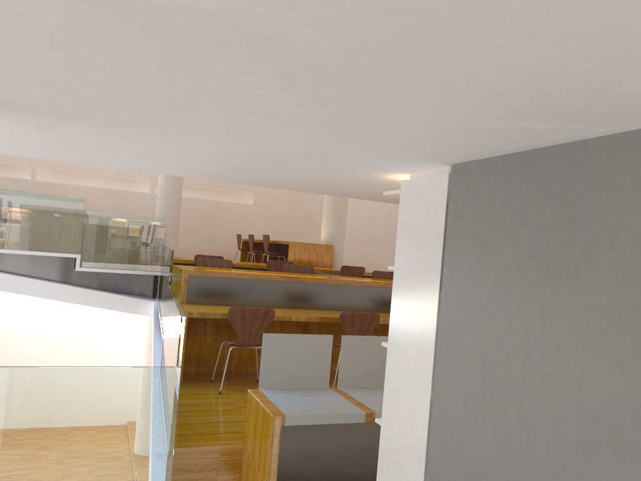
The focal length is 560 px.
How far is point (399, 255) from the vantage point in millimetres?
2318

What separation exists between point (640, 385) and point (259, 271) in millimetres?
4825

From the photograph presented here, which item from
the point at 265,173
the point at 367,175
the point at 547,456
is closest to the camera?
the point at 547,456

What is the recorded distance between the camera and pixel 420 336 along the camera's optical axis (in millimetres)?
2121

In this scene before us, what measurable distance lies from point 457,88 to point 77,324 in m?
11.4

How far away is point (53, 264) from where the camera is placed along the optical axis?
760cm

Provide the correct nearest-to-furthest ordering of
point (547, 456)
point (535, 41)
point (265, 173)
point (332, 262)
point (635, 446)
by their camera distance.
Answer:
1. point (535, 41)
2. point (635, 446)
3. point (547, 456)
4. point (265, 173)
5. point (332, 262)

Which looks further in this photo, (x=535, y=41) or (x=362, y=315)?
(x=362, y=315)

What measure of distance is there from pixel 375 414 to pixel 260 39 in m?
2.49

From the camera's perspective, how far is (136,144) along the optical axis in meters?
2.18

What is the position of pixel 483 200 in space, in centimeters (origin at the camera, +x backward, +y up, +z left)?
(-184, 13, -54)

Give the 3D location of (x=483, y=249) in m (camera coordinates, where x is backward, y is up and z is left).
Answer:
(-1.82, -0.03, -0.53)

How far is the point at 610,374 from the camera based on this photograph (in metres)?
1.34

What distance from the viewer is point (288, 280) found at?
213 inches

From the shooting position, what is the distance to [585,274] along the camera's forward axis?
143 centimetres

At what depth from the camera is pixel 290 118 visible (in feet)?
5.00

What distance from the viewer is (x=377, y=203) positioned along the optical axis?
11.6 meters

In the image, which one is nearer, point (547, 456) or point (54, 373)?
point (547, 456)

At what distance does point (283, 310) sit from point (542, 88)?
431cm

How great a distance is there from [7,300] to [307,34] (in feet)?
37.7

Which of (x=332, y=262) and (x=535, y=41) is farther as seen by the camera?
(x=332, y=262)

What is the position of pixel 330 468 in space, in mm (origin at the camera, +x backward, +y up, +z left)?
(-3479, -1430, -61)

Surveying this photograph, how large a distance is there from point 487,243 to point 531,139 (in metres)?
0.40
